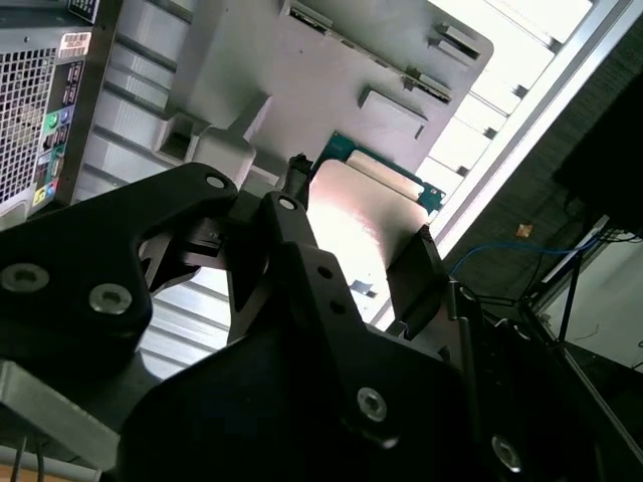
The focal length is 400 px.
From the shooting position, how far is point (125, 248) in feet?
0.250

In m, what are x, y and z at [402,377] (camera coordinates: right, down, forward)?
(0.017, 0.028, 0.080)

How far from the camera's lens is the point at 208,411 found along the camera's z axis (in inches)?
2.36

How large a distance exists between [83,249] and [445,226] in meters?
0.357

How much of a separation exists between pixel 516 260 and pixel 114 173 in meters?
1.324

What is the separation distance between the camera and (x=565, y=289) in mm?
1236

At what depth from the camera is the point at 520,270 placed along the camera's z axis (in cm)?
137.5

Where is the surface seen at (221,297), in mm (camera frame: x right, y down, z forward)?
(-110, 66, 442)

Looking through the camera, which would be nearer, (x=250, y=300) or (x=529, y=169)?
(x=250, y=300)

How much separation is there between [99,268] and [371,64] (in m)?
0.290

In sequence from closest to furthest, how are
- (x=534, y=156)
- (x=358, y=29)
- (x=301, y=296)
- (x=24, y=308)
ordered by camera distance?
(x=24, y=308), (x=301, y=296), (x=358, y=29), (x=534, y=156)

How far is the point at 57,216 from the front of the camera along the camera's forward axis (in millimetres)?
76

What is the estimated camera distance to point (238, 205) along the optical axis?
115 mm

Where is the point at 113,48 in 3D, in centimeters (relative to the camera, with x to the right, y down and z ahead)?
(-15.9, -14.5, 30.2)

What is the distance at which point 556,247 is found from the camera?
1.326 meters

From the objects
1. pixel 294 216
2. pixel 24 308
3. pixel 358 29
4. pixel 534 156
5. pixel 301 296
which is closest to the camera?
pixel 24 308

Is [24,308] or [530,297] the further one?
[530,297]

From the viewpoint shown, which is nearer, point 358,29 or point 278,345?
point 278,345

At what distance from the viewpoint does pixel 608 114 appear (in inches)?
44.34

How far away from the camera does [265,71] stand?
313mm

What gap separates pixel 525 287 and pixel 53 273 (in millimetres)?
1558

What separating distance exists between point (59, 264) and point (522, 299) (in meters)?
1.441

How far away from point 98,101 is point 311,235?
0.294 m
